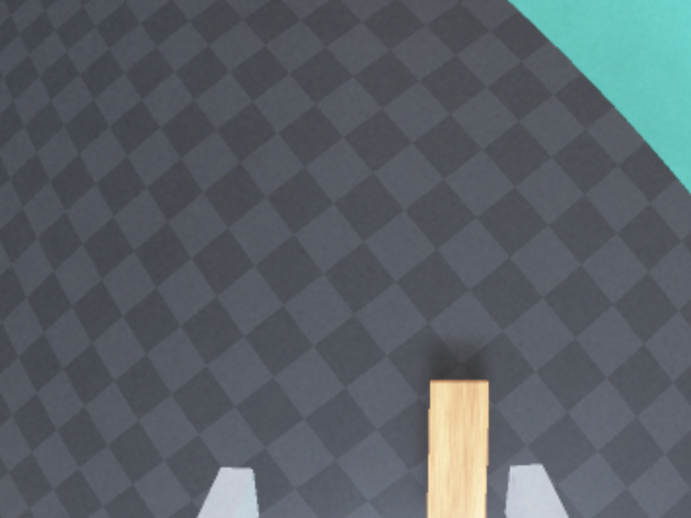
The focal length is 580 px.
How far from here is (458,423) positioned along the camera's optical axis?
30.8 cm

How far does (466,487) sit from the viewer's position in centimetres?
30.1

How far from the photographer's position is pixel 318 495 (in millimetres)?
336

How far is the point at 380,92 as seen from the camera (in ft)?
1.23

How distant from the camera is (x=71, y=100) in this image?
16.41 inches

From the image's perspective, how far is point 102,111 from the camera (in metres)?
0.41

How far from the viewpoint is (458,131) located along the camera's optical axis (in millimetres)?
362

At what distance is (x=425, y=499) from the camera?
0.33m

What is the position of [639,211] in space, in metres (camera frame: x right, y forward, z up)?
(0.187, 0.334, 0.030)

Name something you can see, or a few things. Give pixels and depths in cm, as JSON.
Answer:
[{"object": "block", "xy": [458, 450], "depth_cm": 30.5}]

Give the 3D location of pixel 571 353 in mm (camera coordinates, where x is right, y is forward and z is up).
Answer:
(136, 327, -57)
